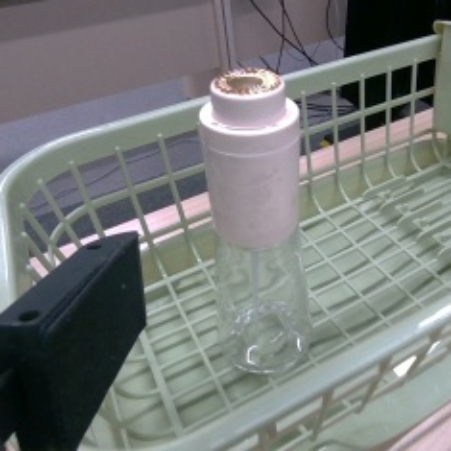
What's the bottle's width? Roughly is fine. Write numbers in words.
Forty-one millimetres.
Which one is deeper in the image, the basket or the bottle?
The basket.
